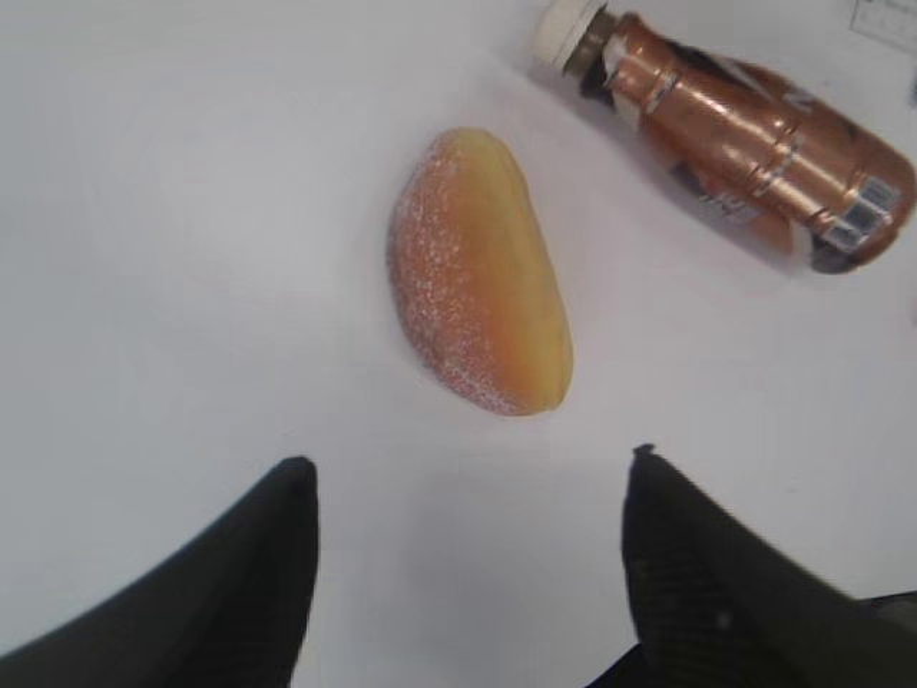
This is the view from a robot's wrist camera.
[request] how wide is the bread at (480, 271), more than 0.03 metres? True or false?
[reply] True.
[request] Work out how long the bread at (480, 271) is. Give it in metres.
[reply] 0.109 metres, roughly.
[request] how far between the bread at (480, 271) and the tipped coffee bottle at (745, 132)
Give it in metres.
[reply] Around 0.118 metres, point to point.
